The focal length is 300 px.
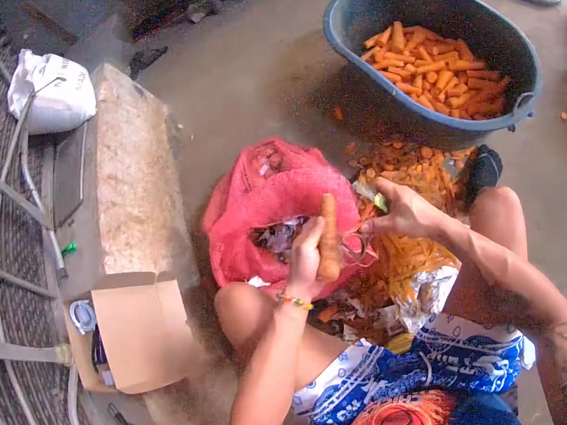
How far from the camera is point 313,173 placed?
2.445ft

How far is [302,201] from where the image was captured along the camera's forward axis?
0.747 meters

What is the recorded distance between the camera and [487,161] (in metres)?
0.762

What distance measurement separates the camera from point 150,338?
701mm

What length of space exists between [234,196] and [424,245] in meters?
0.533

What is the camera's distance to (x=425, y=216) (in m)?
0.407

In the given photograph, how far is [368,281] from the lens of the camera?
0.788 metres

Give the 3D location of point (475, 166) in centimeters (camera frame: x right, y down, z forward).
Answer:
(60.0, -15.1, 78.2)

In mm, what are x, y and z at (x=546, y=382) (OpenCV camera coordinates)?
(291, 197, 190)

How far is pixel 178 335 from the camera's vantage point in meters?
0.739

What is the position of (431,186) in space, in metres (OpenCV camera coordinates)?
(0.454, -0.084, 0.826)

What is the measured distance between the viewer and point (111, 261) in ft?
2.375

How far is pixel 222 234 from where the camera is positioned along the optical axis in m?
0.776
